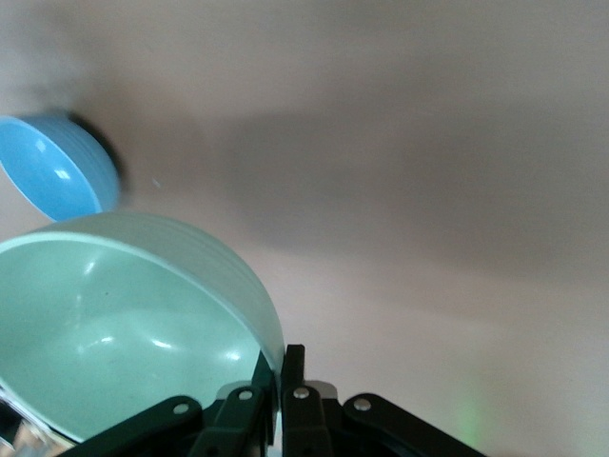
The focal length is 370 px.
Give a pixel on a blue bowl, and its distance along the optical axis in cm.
52,171, 41.9 centimeters
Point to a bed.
no bed in view
